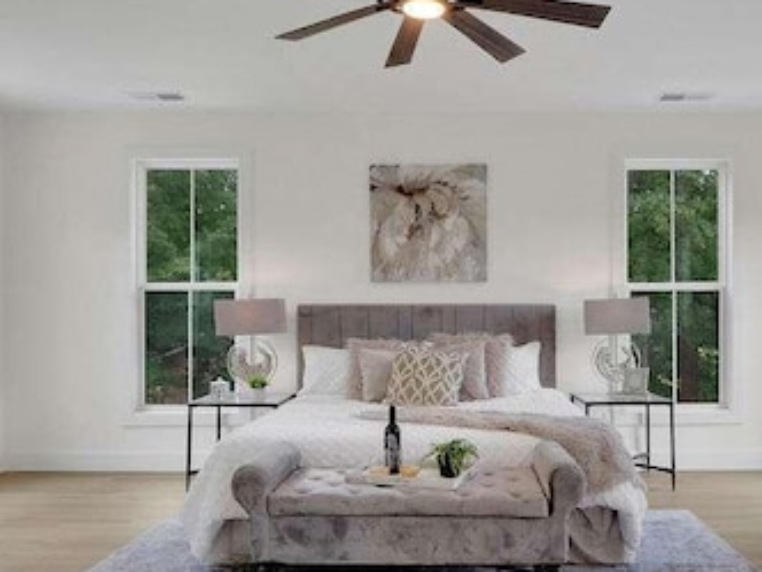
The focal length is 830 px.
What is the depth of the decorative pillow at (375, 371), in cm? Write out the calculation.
Edges: (377, 348), (377, 402)
Actual size ~ 34.5 cm
Size in the image = 402 - 348 = 54 px
Depth = focal length * actual size / size in the image = 830 * 34.5 / 54 = 530.3 cm
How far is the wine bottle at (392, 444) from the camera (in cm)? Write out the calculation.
Edges: (390, 404), (393, 475)
Actual size ~ 30.1 cm
Size in the image = sqrt((393 - 390)**2 + (475 - 404)**2) = 71 px
Depth = focal length * actual size / size in the image = 830 * 30.1 / 71 = 351.9 cm
